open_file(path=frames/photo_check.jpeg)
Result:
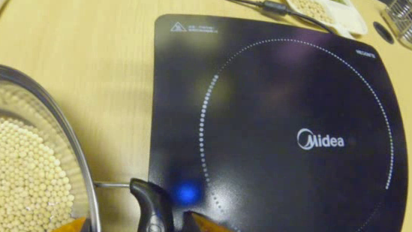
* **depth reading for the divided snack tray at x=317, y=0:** 331 millimeters.
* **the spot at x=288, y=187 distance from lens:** 176 millimeters.
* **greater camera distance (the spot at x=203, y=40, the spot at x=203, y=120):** The spot at x=203, y=40.
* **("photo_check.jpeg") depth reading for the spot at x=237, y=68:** 209 millimeters.
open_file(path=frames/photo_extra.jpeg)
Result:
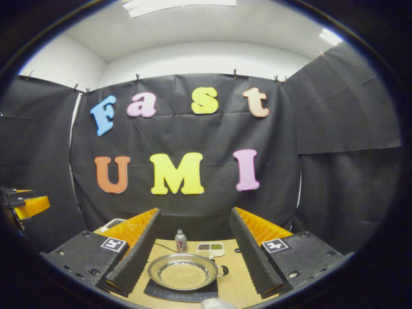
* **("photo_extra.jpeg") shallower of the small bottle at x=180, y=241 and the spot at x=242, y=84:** The small bottle at x=180, y=241.
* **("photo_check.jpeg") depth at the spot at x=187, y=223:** 146 millimeters.
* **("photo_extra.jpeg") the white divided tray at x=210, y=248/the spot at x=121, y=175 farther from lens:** The spot at x=121, y=175.
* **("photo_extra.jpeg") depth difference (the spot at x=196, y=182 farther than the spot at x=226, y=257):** 318 millimeters.
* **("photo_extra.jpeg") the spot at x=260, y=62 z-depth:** 1093 millimeters.
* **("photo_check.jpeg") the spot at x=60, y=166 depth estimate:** 174 millimeters.
